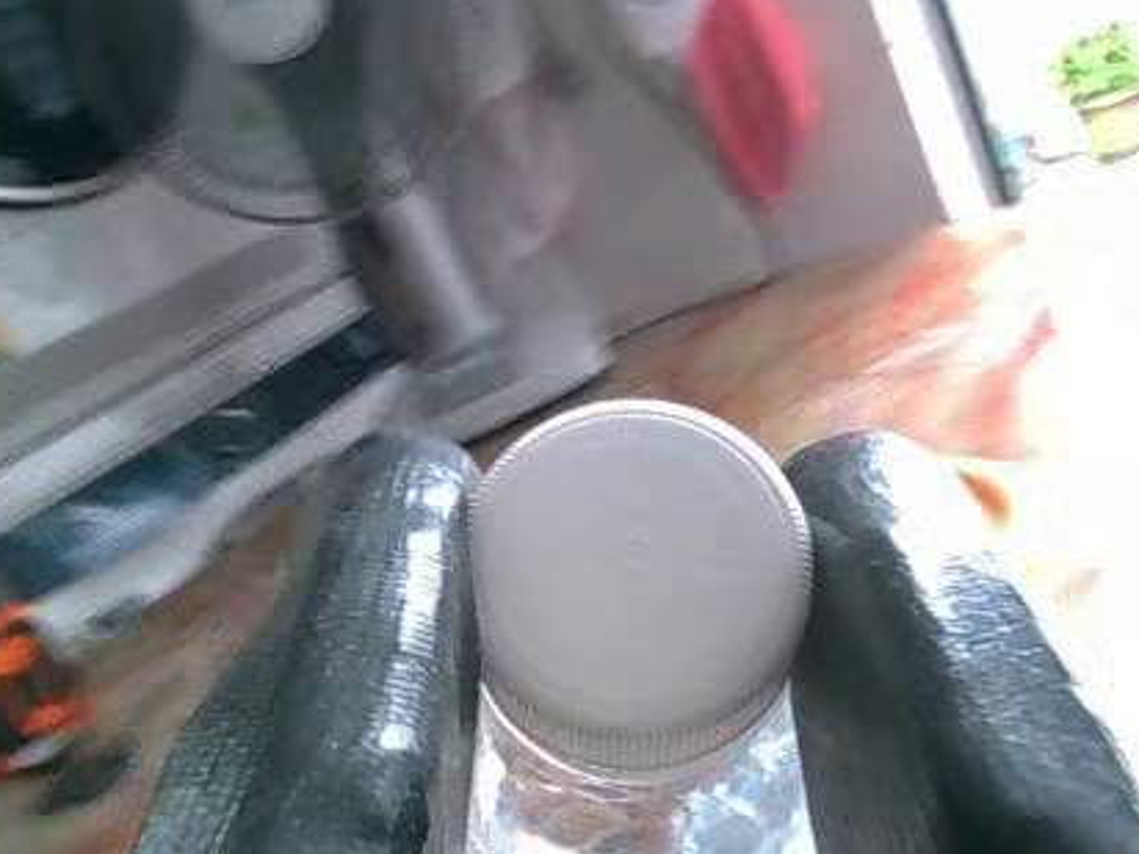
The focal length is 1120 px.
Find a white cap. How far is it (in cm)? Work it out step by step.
Location: (639, 534)
Opposite edges: (641, 402), (641, 766)
Apparent size = 766 − 402 = 364 px
Actual size ≈ 2.9 cm
Distance from the camera = focal length × actual size / apparent size = 1120 × 2.9 / 364 = 8.9 cm
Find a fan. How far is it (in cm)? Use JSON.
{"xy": [291, 9], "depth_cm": 82.7}
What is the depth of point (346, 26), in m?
0.903
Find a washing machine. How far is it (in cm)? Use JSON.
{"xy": [26, 355], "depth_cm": 107.3}
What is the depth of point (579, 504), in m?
0.089
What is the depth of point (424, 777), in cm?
6.1
